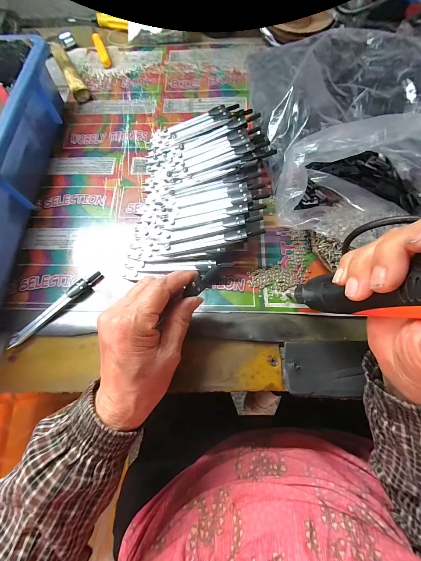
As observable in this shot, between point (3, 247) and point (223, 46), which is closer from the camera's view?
point (3, 247)

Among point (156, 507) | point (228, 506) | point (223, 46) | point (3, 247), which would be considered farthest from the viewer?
point (223, 46)

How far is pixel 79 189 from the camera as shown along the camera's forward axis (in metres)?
0.332

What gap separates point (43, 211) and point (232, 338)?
0.956ft

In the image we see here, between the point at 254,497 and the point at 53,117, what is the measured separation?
0.521 meters

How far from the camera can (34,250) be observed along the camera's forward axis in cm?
30.1

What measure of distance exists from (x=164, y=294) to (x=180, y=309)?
23 millimetres

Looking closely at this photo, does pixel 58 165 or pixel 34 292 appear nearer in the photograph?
pixel 34 292

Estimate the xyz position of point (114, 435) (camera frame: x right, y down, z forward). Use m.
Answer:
(-0.068, 0.110, 0.173)

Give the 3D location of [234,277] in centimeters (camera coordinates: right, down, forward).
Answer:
(2.8, -0.3, 27.7)

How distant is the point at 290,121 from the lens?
27.3 centimetres

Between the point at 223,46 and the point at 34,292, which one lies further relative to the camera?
the point at 223,46

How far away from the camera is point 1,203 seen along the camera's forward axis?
0.868ft

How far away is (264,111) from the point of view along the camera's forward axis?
0.993 ft

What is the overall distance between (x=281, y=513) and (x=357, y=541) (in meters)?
0.056

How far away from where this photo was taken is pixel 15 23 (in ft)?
1.382

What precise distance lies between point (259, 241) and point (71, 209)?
0.810 ft

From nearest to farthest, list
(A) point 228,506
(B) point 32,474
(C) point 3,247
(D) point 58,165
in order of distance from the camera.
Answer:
(B) point 32,474
(A) point 228,506
(C) point 3,247
(D) point 58,165

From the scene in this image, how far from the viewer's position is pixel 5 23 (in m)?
0.408

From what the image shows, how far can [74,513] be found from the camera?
0.557 feet

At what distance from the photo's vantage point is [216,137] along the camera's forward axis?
0.304 metres

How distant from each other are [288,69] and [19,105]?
32.8 centimetres

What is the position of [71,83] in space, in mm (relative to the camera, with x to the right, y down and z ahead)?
(-210, -298, 369)
